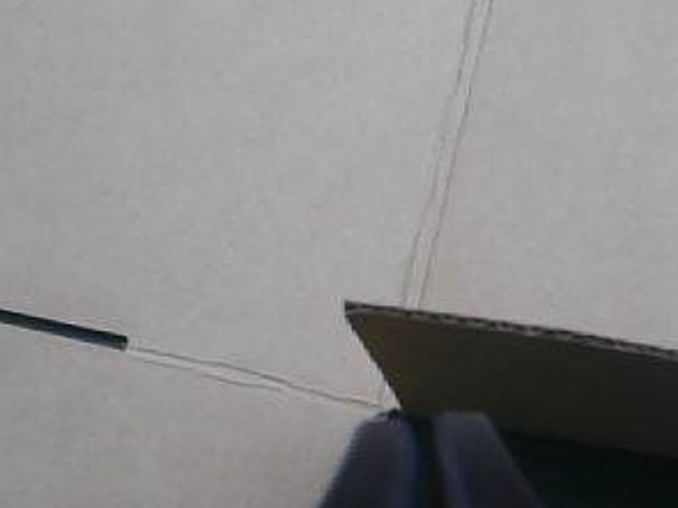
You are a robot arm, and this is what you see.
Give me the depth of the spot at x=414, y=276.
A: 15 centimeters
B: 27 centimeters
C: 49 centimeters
B
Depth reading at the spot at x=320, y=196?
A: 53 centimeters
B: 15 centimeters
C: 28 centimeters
C
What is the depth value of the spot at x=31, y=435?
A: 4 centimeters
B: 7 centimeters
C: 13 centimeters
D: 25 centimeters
D
